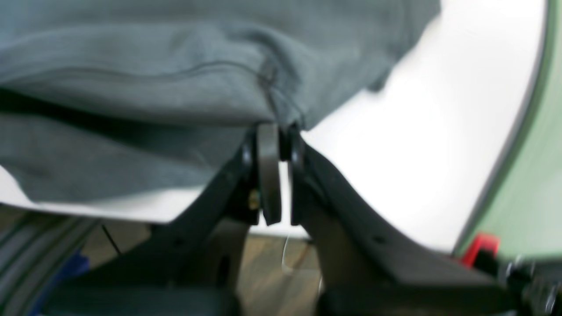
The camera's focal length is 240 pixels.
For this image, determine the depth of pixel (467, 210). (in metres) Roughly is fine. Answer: 0.23 metres
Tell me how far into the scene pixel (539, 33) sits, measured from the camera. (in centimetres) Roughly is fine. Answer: 18 centimetres
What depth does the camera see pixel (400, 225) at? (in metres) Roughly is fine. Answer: 0.22 metres
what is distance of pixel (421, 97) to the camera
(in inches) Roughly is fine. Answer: 7 inches
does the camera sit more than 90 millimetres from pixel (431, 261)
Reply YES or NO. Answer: NO
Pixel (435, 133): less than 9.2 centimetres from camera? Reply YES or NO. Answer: NO
